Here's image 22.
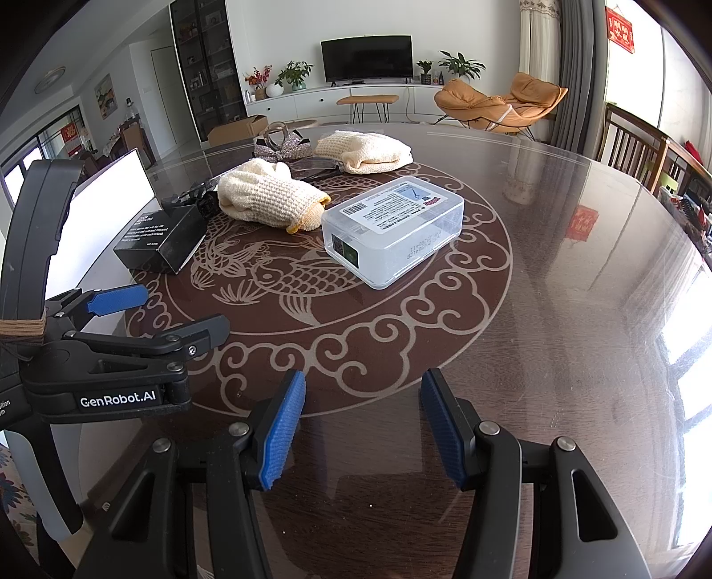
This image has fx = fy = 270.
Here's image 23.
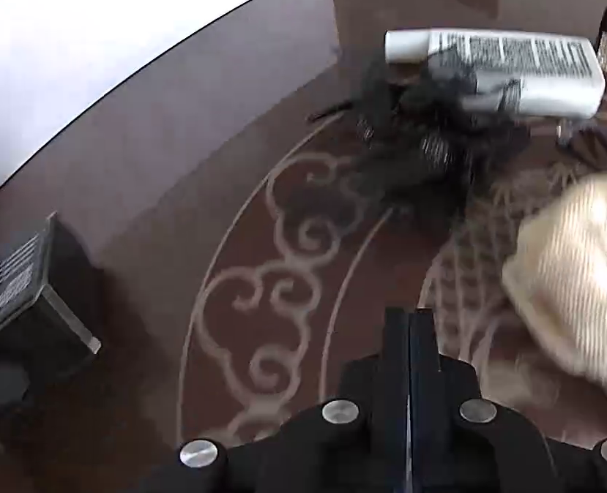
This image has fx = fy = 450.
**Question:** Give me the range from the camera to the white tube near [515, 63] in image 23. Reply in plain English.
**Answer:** About 16.9 centimetres from the camera.

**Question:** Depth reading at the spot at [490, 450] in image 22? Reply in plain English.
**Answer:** Estimated at 6.6 centimetres.

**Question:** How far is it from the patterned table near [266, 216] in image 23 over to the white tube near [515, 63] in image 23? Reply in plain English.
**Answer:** approx 12.5 centimetres

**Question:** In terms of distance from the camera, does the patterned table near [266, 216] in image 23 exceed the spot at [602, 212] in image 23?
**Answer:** yes

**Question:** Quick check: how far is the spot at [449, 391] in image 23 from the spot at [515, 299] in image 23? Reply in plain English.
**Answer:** Estimated: 5.5 centimetres.

